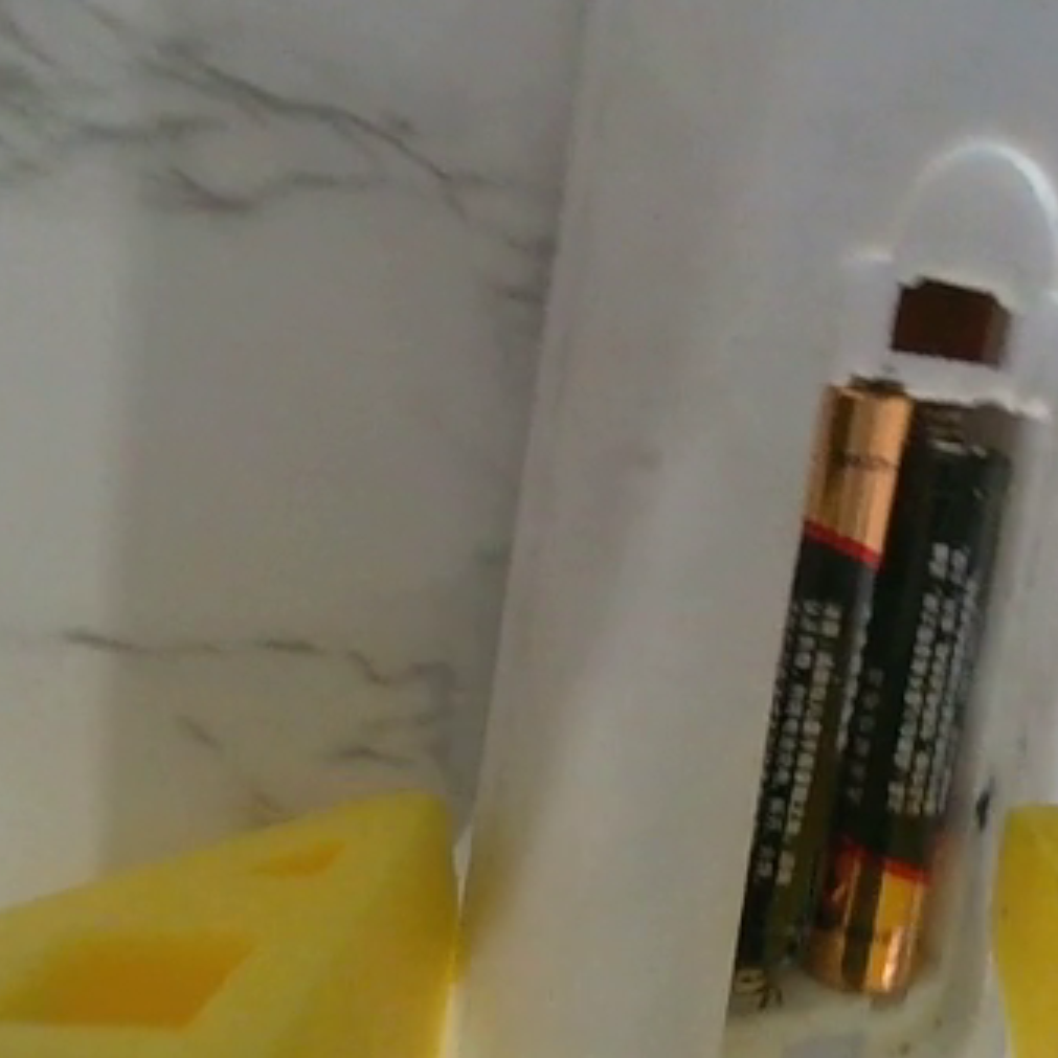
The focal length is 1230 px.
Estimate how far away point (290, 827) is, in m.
0.084
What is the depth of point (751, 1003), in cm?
9.6
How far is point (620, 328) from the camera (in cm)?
8.4
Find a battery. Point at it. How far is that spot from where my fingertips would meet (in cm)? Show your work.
Where the fingertips would meet: pixel (730, 864), depth ≈ 9.5 cm
Battery: pixel (864, 422), depth ≈ 9.2 cm
Forward = object depth - fingertip depth = 9.2 - 9.5 = -0.3 cm
Right of the fingertips ≈ 1.0 cm
Down from the fingertips ≈ -3.4 cm
Distance = √(forward² + right² + down²) = √((-0.3)² + 1.0² + (-3.4)²) = 3.6 cm
